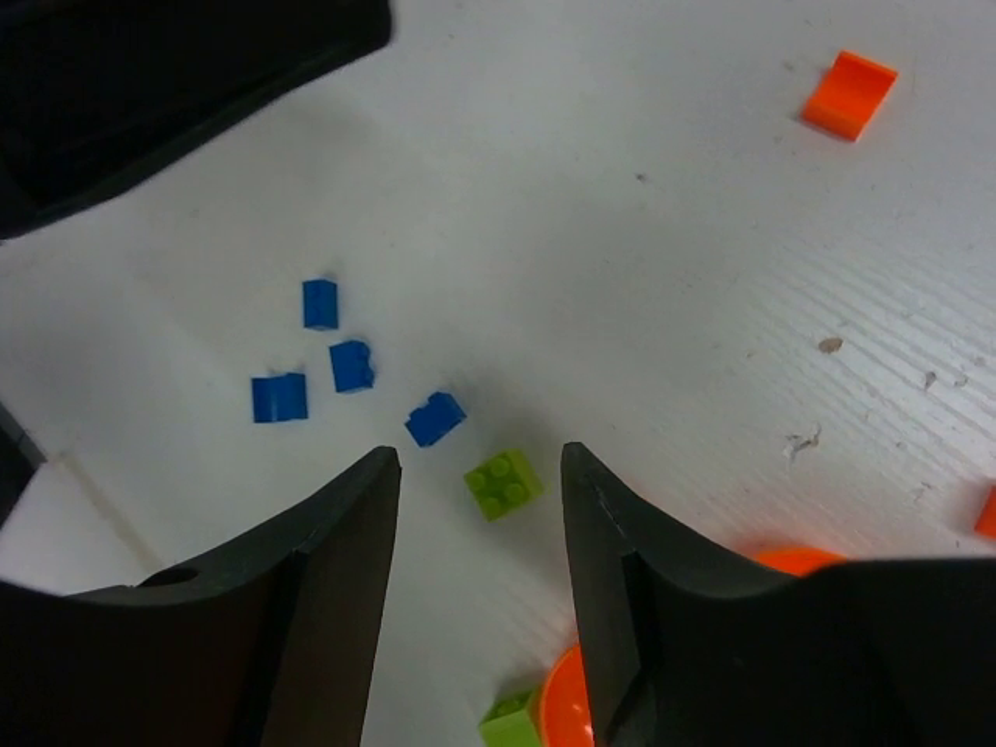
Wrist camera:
**If the small blue brick located at [441, 413] and the small orange brick located at [845, 101] traded places, would the small blue brick located at [441, 413] end up to the right or left of the small orange brick located at [845, 101]?**
right

**To widen the gap between the small blue brick located at [441, 413] and the small orange brick located at [845, 101] by nudging only the small orange brick located at [845, 101], which side of the small orange brick located at [845, 101] do you touch, right or left, in the camera's view?**
left

**Scanning this photo from top to bottom, which of the small blue brick located at [441, 413] or the small orange brick located at [845, 101] do you reach last?**
the small blue brick

